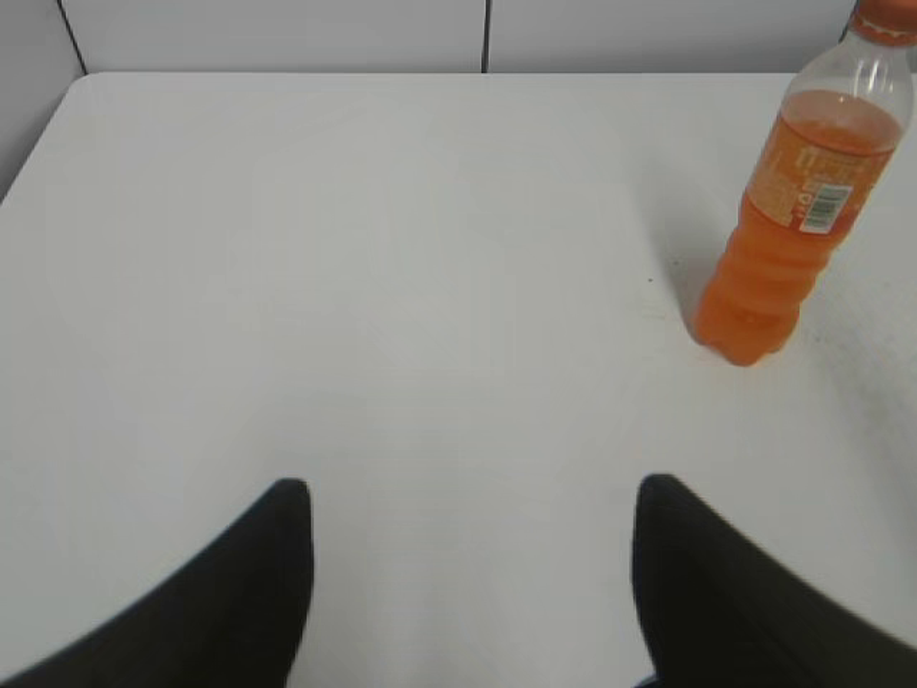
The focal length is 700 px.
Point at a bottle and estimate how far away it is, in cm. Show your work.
Location: (787, 237)
Opposite edges: (763, 147), (864, 204)
Size in pixels = √((864 − 763)² + (204 − 147)²) = 116 px
Real size ≈ 6.0 cm
Distance = focal length × real size ÷ size in pixels = 700 × 6.0 ÷ 116 = 36.2 cm
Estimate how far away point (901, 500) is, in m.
0.389
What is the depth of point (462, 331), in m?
0.470
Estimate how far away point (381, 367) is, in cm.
44.8
